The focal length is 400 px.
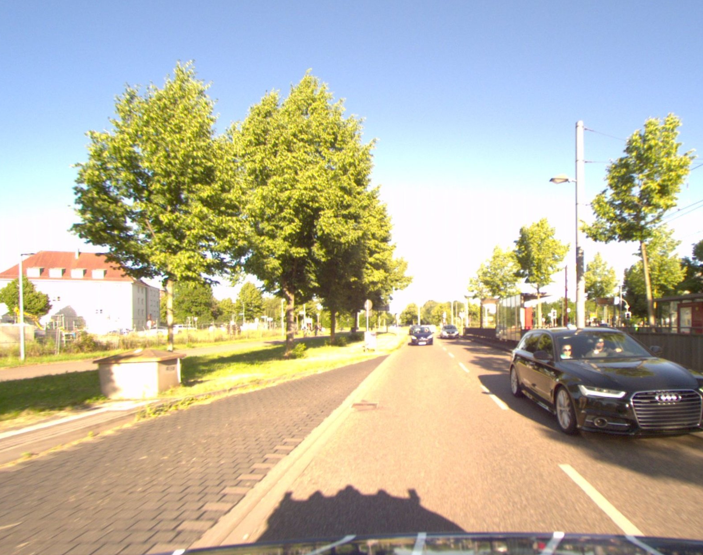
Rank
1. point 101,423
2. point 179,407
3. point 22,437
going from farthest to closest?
1. point 179,407
2. point 101,423
3. point 22,437

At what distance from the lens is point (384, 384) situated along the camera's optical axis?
1132 cm

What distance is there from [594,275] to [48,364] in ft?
132

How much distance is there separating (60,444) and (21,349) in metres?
17.5

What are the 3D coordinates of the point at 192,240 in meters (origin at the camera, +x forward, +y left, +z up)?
(10.16, 3.45, 0.76)

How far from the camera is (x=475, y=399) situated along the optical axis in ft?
27.4

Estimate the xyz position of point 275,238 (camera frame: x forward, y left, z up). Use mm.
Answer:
(18322, 2985, 1543)

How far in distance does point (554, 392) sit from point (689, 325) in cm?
2557

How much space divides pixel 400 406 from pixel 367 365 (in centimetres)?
808

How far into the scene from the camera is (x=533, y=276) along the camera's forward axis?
1845 centimetres

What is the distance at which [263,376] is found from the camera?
1249 centimetres

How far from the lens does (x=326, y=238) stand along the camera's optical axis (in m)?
18.2

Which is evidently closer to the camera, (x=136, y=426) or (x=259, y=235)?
(x=136, y=426)

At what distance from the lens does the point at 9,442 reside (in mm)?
6039

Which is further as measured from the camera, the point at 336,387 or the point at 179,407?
the point at 336,387

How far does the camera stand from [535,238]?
18.7 metres

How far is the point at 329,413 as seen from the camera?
772 cm

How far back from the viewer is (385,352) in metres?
22.6

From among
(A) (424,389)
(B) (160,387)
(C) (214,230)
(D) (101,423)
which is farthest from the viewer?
(C) (214,230)

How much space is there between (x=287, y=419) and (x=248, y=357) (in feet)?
49.5

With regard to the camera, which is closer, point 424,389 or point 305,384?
point 424,389

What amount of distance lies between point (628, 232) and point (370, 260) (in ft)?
63.6

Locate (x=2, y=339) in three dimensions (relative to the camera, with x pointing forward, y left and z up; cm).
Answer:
(2095, 1516, -295)
